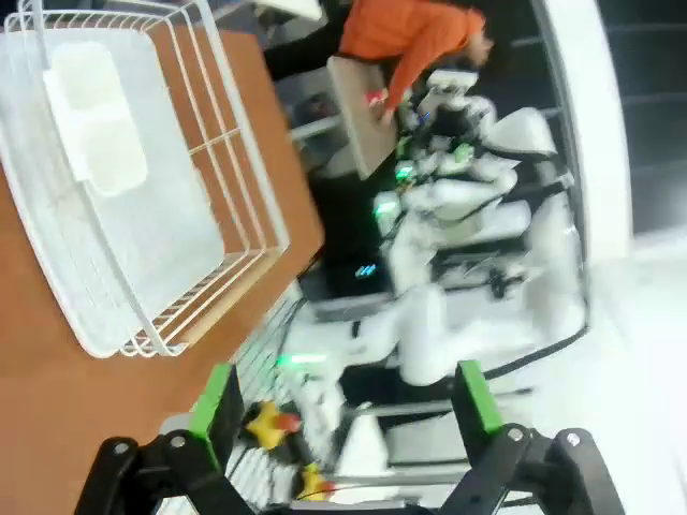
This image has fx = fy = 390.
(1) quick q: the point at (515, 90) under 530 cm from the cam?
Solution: Yep
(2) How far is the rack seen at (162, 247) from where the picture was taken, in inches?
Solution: 20.3 in
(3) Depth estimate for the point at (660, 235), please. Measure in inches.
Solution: 155.4 in
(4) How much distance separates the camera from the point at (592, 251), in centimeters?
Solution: 413.6 cm
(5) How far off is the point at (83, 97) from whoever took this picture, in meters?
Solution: 0.395 m
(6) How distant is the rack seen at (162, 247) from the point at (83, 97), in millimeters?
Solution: 242 mm
